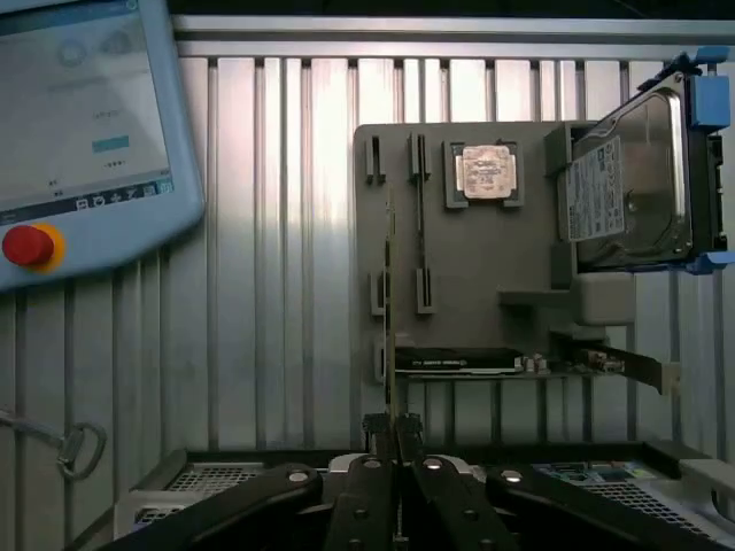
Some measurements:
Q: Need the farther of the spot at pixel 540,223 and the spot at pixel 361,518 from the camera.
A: The spot at pixel 540,223 is more distant.
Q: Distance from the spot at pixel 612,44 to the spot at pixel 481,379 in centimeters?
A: Looks like 32.3 cm.
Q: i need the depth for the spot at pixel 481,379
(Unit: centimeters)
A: About 31.1 cm from the camera.
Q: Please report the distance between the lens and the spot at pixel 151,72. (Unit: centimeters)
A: About 34.9 cm.
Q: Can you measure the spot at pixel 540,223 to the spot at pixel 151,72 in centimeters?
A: 33.5 cm
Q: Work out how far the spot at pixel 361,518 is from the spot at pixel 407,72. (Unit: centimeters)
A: It comes to 38.1 cm.
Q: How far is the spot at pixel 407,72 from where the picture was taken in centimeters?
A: It's about 38.9 cm away.
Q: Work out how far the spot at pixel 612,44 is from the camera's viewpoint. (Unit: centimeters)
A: Close to 39.7 cm.
